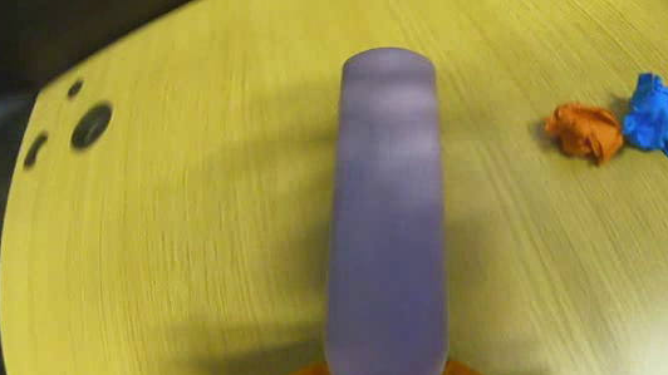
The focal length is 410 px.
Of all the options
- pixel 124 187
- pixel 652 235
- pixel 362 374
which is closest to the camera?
pixel 362 374

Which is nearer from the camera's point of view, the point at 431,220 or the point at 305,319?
the point at 431,220

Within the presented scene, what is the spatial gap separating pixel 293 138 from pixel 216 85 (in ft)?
0.297

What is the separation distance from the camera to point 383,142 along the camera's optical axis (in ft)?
0.424

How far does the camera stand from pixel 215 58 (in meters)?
0.288

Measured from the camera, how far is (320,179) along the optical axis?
0.212m

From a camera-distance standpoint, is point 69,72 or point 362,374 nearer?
point 362,374

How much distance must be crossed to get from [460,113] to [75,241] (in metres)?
0.278

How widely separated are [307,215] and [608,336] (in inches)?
6.31

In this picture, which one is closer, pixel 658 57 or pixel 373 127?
pixel 373 127

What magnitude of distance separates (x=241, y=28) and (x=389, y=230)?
259 mm

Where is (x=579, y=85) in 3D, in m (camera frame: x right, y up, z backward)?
(0.138, 0.066, -0.191)

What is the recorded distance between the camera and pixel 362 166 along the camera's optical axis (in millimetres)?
128

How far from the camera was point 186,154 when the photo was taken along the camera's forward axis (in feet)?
0.818

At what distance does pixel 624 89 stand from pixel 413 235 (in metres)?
0.176

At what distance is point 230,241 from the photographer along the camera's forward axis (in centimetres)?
21.0

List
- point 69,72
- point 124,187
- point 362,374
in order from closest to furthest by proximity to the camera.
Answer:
1. point 362,374
2. point 124,187
3. point 69,72

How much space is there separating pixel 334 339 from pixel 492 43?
8.38 inches

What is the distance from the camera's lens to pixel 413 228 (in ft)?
0.386

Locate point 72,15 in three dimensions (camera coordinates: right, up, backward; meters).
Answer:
(-0.269, 0.187, -0.303)

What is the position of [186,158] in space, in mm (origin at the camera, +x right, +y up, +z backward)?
(-96, 20, -248)

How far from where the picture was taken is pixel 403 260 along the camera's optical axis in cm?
11.4

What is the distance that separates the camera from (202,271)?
208mm
